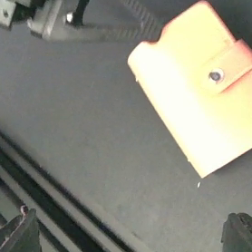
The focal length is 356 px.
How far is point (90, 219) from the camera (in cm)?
32.3
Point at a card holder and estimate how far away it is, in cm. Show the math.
Position in the image: (208, 100)
Endpoints: (168, 24), (249, 149)
Span in the image = sqrt((249 - 168)**2 + (149 - 24)**2) = 149 px
Physical span ~ 10.4 cm
Depth = focal length * physical span / span in the image = 356 * 10.4 / 149 = 24.8 cm
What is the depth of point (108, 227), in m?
0.312
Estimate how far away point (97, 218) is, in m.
0.318
